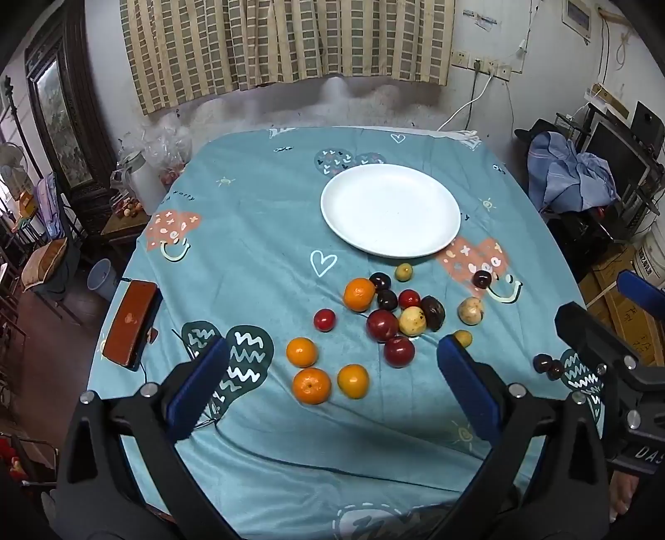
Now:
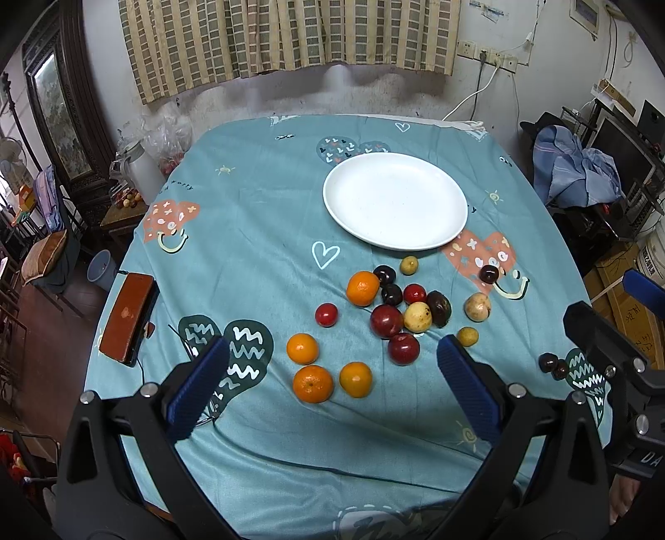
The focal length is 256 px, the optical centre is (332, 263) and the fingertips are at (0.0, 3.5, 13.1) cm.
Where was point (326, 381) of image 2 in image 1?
[324, 383]
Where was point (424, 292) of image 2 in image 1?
[419, 297]
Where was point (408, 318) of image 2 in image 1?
[403, 322]
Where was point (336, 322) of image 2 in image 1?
[334, 327]
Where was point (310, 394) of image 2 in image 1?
[309, 395]
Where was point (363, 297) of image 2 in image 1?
[359, 303]
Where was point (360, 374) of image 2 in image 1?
[357, 375]
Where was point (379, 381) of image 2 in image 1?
[375, 383]
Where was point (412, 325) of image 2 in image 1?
[407, 329]
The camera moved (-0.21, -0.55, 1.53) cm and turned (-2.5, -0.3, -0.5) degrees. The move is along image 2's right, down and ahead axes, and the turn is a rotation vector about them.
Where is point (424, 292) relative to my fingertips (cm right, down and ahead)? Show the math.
In image 1: (419, 297)
Lens distortion: small
Without the rotation = (419, 297) rotated by (2.5, 0.3, 0.5) degrees = (420, 287)
Parallax in y = 287 - 292 = -5 px, too small to triangulate
Depth ≈ 32.0 cm
Right of the camera ≈ 12.2 cm
Down from the camera ≈ 3.8 cm
Offset = (right, down, depth) - fingertips = (12.2, 3.8, 32.0) - (0.0, 3.5, 13.1) = (12.2, 0.3, 18.9) cm
Would the fingertips close on that exact spot? no
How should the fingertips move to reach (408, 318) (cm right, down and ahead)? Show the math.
In image 1: (403, 322)
Lens distortion: small
Without the rotation = (403, 322) rotated by (2.5, 0.3, 0.5) degrees = (403, 311)
Parallax in y = 311 - 318 = -7 px, too small to triangulate
Depth ≈ 29.9 cm
Right of the camera ≈ 9.3 cm
Down from the camera ≈ 6.7 cm
Offset = (right, down, depth) - fingertips = (9.3, 6.7, 29.9) - (0.0, 3.5, 13.1) = (9.3, 3.2, 16.8) cm
Would the fingertips close on that exact spot? no
